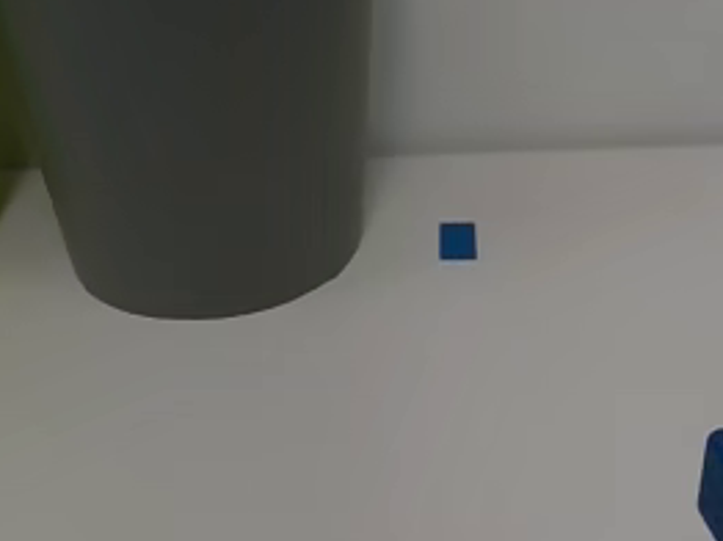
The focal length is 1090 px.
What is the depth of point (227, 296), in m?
0.519
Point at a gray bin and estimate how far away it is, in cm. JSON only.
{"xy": [186, 64], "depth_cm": 45.5}
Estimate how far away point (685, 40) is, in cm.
62.9
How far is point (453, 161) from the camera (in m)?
0.655
